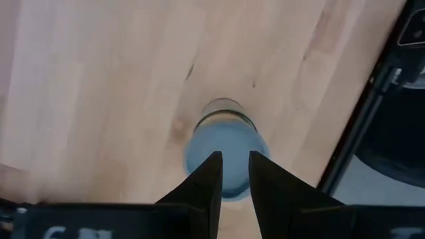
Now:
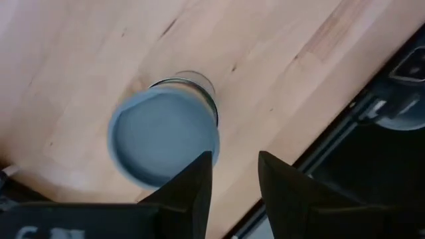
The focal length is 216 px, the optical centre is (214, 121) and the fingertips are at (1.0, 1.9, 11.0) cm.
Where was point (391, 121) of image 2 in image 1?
[415, 84]
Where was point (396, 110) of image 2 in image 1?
[414, 74]
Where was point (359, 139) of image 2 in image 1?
[390, 108]
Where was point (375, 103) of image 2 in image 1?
[393, 72]
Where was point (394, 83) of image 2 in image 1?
[405, 50]
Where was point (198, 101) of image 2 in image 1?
[240, 123]
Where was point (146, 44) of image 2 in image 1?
[176, 90]
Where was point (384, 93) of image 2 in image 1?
[398, 62]
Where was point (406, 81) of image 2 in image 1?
[414, 45]
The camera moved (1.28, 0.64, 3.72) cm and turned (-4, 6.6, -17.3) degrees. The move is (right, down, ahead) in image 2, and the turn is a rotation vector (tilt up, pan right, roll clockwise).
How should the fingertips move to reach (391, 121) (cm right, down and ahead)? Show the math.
Same point in image 1: (415, 84)
Lens distortion: small
Without the rotation = (415, 84) rotated by (4, -6.6, 17.3) degrees = (378, 126)
Shift in x = 378 - 391 = -13 px
Pixels from centre = 378 - 214 = 164 px
Depth = (focal length * move right - pixels from centre * move ahead) / shift = (216 * 1.28 - 164 * 3.72) / (-13) = (276.48 - 610.08) / (-13) = -333.6 / (-13) = 25.7 cm
Right of the camera ≈ 21.4 cm
Down from the camera ≈ 0.0 cm
Offset = (right, down, depth) - fingertips = (21.4, 0.0, 25.7) - (1.0, 1.9, 11.0) = (20.4, -1.9, 14.7) cm
Between the fingers? no
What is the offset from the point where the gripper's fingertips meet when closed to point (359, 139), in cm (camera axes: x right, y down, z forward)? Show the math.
Same point in image 1: (390, 108)
Lens distortion: small
Without the rotation = (390, 108) rotated by (4, -6.6, 17.3) degrees = (351, 140)
Shift in x = 351 - 359 = -8 px, too small to triangulate
Estimated depth ≈ 29.4 cm
Right of the camera ≈ 20.1 cm
Down from the camera ≈ 2.4 cm
Offset = (right, down, depth) - fingertips = (20.1, 2.4, 29.4) - (1.0, 1.9, 11.0) = (19.1, 0.5, 18.4) cm
Between the fingers? no
